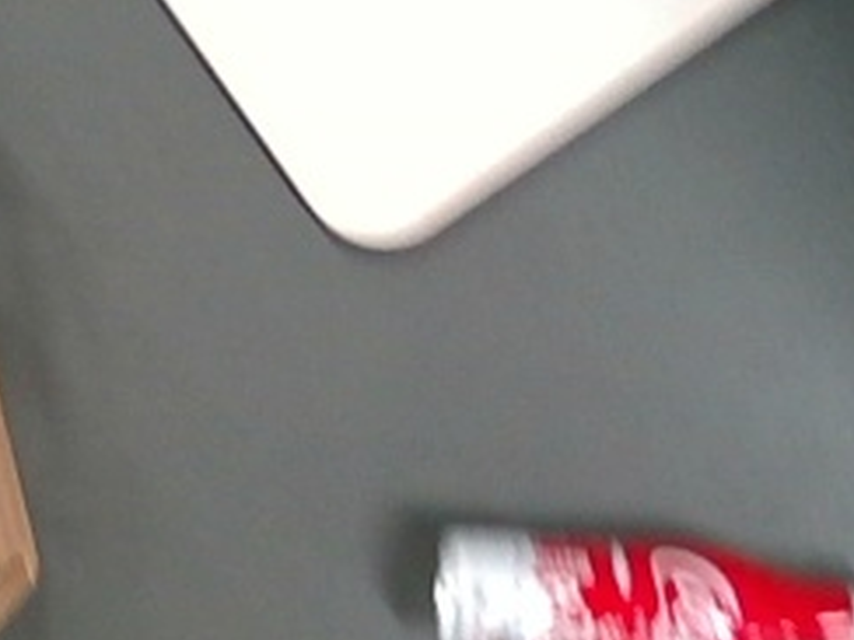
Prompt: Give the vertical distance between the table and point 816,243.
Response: Measured up from the table, point 816,243 is at 0 millimetres.

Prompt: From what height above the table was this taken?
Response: The camera is 570 millimetres above the table.

